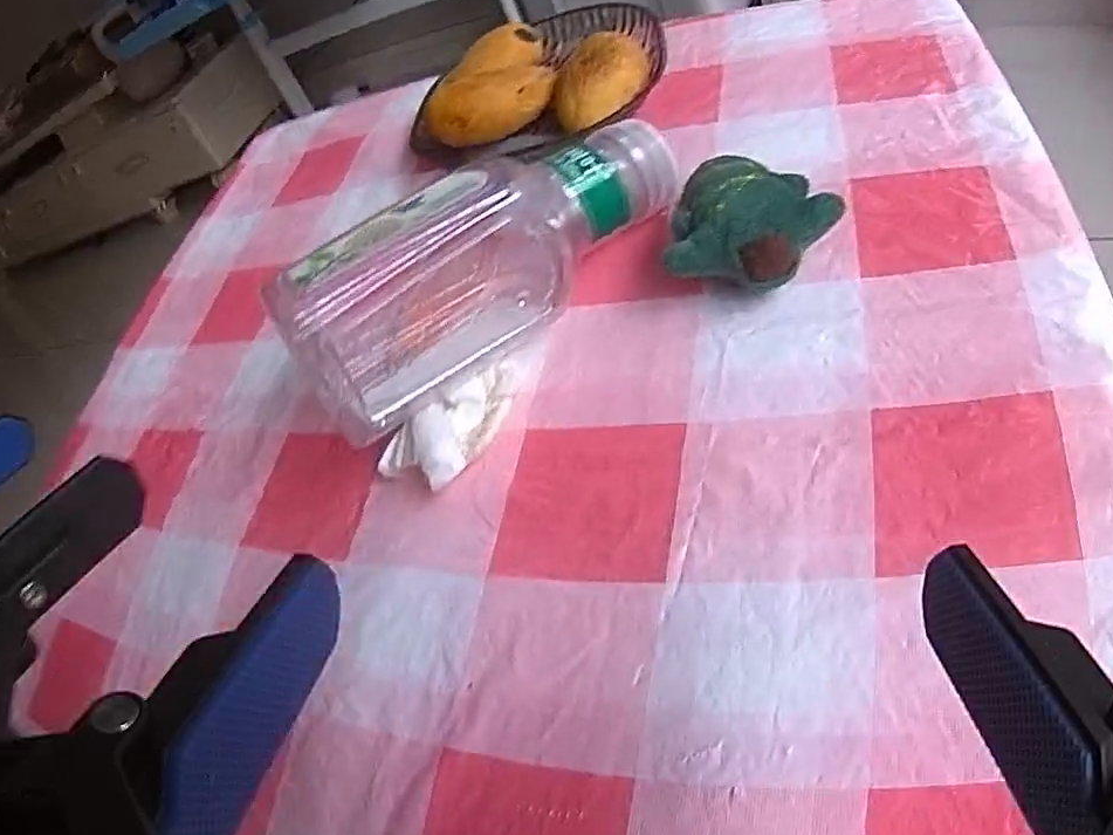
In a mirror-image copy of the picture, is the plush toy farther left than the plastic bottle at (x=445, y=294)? Yes
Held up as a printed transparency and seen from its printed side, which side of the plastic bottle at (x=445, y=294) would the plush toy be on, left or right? Right
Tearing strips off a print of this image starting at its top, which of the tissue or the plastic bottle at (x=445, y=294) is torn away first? The plastic bottle
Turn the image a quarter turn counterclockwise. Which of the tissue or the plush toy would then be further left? The plush toy
